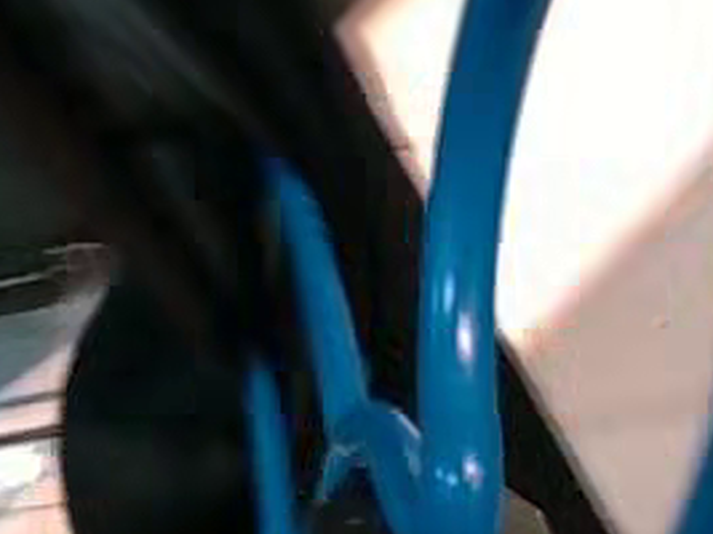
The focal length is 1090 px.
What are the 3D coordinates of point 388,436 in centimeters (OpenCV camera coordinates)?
(0.3, 1.4, 8.5)

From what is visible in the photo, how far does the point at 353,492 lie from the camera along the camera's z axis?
0.081m

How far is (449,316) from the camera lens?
8.2cm

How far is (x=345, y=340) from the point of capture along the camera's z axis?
114 mm

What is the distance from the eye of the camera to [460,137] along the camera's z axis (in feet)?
0.279

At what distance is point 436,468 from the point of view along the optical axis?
7.7cm

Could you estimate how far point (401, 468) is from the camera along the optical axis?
8.0cm

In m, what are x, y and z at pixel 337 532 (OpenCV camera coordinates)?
(-0.001, 0.019, 0.076)

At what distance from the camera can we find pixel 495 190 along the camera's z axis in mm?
86

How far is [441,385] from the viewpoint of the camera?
0.080 m

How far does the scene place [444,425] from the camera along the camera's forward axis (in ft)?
0.257
